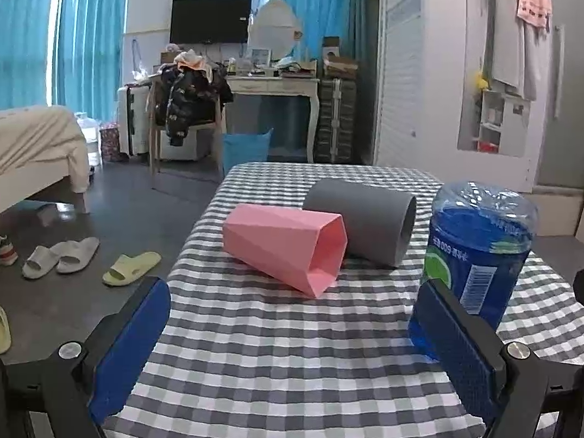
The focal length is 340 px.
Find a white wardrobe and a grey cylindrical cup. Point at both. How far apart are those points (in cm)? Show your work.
White wardrobe: at (415, 122), depth: about 137.6 cm
Grey cylindrical cup: at (379, 216), depth: about 28.7 cm
Difference in the image plane: about 55.9 cm
Depth difference = 137.6 - 28.7 = 108.9 cm
Total distance = sqrt(difference in the image plane^2 + depth difference^2) = sqrt(55.9^2 + 108.9^2) = 122.4 cm
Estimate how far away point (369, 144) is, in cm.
239.2
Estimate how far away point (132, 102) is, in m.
2.497
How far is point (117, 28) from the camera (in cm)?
274.2
